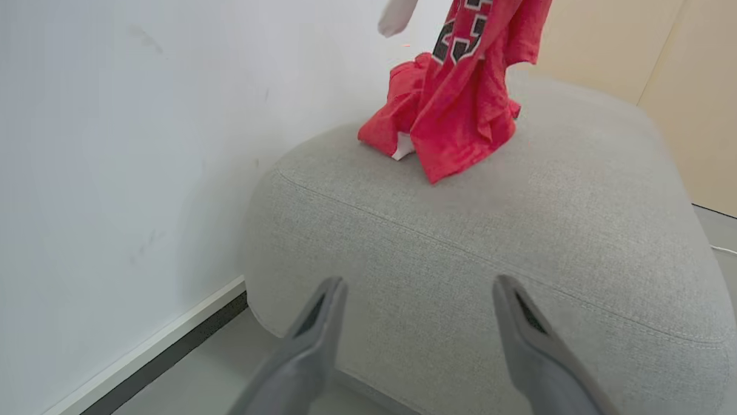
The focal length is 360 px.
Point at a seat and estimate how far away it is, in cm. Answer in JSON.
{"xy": [491, 220], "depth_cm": 35.9}
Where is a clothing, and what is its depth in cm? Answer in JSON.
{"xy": [462, 95], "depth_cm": 38.1}
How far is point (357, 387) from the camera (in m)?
0.487
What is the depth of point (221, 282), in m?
0.587
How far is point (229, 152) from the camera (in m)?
0.504
